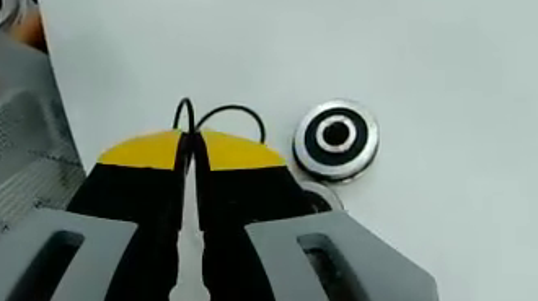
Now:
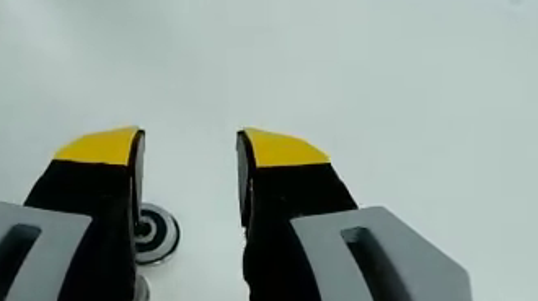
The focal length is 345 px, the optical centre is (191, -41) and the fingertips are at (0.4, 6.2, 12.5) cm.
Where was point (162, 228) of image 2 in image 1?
[362, 133]
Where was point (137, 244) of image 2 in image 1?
[328, 154]
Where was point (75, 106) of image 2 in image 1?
[208, 19]
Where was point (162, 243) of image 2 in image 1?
[361, 153]
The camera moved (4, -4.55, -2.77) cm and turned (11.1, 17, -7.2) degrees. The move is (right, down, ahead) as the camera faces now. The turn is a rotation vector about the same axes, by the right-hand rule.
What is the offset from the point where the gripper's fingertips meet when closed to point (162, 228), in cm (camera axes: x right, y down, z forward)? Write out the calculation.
Match in image 1: (362, 133)
Lens distortion: too large to triangulate
Depth by eye ≈ 16.1 cm
Right of the camera ≈ -1.8 cm
Down from the camera ≈ 16.2 cm
From the fingertips = (right, down, depth) - fingertips = (-1.8, 16.2, 16.1) - (0.4, 6.2, 12.5) = (-2.2, 10.0, 3.6) cm
Between the fingers? no
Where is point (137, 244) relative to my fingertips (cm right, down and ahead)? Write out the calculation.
Match in image 1: (328, 154)
Lens distortion: too large to triangulate
Depth by eye ≈ 15.0 cm
Right of the camera ≈ -3.2 cm
Down from the camera ≈ 16.8 cm
From the fingertips = (right, down, depth) - fingertips = (-3.2, 16.8, 15.0) - (0.4, 6.2, 12.5) = (-3.6, 10.6, 2.5) cm
Between the fingers? no
